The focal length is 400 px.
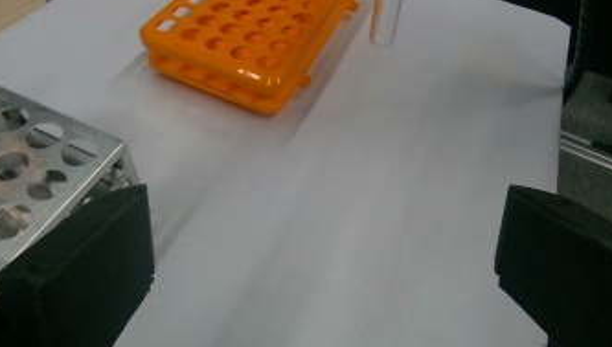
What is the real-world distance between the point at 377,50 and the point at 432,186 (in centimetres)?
16.4

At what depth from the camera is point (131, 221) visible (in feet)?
0.272

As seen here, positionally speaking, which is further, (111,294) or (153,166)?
(153,166)

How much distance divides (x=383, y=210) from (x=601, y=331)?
0.228m

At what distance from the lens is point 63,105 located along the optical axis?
31.2cm

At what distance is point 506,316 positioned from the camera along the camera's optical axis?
0.262 meters

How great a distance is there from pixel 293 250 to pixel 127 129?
0.163 m

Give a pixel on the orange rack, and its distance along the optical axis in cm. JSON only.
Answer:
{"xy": [252, 24], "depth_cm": 32.5}

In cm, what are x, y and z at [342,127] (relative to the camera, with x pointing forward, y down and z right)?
(33.8, -3.9, 3.1)

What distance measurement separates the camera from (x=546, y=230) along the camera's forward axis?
7.9cm

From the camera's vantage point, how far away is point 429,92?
378 millimetres

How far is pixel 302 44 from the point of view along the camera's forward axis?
319 mm

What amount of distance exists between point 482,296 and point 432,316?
0.040 meters

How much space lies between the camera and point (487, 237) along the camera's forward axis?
295mm

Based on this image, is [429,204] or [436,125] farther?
[436,125]

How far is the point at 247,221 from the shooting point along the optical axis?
27.5cm

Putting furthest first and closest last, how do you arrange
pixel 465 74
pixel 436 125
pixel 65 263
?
pixel 465 74, pixel 436 125, pixel 65 263

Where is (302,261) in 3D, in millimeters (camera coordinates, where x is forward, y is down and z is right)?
(263, 58, -3)
